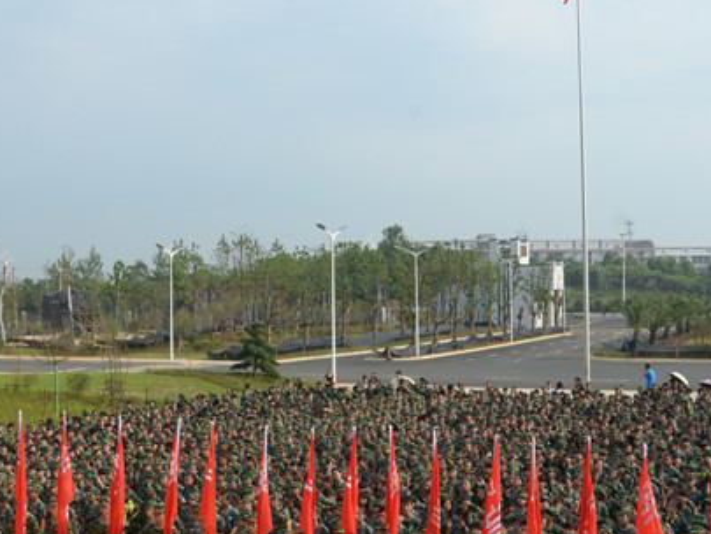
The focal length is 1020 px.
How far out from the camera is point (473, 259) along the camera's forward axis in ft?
235

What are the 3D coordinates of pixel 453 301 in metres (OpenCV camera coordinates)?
(6.67, 2.35, 69.31)

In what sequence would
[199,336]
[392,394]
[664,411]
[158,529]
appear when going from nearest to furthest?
[158,529], [664,411], [392,394], [199,336]

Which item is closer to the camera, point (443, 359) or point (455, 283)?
point (443, 359)

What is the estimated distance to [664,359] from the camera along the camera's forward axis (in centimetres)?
5365

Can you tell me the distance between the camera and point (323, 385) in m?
28.3

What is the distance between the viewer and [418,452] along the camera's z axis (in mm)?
17471

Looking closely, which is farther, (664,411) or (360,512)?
(664,411)

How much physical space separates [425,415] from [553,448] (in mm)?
5045

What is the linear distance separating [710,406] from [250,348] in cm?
2098

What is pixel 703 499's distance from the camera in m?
13.9

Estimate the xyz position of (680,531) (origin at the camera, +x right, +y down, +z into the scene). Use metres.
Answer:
(3.88, 3.16, 12.21)

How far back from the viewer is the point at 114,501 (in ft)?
39.0

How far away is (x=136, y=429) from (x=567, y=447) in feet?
27.5

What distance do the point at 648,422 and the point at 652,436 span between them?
2.09m

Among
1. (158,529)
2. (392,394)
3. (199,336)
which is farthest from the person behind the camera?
(199,336)

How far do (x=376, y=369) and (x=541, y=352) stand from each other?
48.8 feet

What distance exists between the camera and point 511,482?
1485 centimetres

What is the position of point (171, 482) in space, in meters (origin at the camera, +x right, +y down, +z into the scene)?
(-2.19, 2.56, 12.03)

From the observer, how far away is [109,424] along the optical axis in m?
21.2

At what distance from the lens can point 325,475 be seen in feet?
51.1

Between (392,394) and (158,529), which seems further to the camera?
(392,394)

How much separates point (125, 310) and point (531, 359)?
107ft
